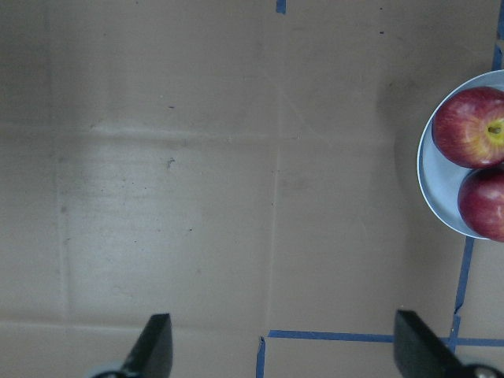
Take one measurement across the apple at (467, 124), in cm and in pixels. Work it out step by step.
Actual span: about 7.5 cm
Endpoints: (467, 89), (467, 167)
Span in pixels = 167 - 89 = 78 px
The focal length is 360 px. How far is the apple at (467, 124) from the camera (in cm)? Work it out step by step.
Depth = focal length * actual span / span in pixels = 360 * 7.5 / 78 = 34.6 cm
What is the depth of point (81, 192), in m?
0.417
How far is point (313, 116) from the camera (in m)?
0.401
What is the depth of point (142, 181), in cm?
41.5
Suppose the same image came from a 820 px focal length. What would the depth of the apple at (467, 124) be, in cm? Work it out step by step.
Depth = focal length * actual span / span in pixels = 820 * 7.5 / 78 = 78.8 cm
